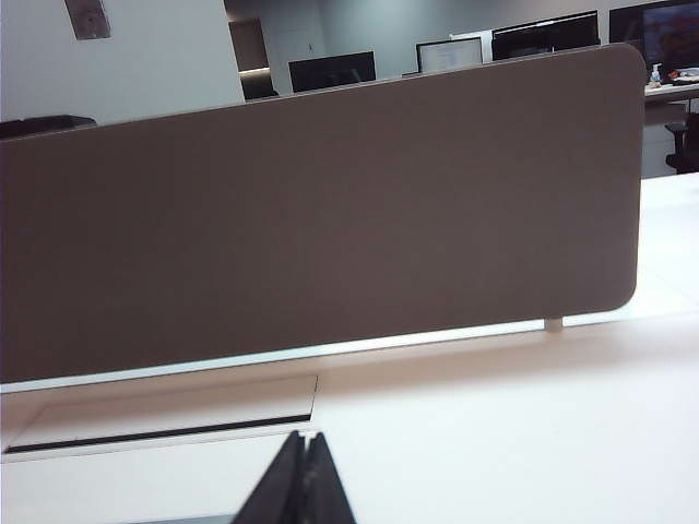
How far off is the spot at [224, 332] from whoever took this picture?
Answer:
approx. 67 centimetres
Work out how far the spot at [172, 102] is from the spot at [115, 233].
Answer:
approx. 175 centimetres
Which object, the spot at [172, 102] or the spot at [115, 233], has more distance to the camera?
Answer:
the spot at [172, 102]
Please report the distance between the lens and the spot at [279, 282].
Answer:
approx. 64 centimetres
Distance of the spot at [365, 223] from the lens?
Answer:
approx. 61 centimetres
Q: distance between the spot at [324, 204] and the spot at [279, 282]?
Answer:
approx. 12 centimetres
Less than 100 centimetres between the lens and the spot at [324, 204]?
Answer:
yes
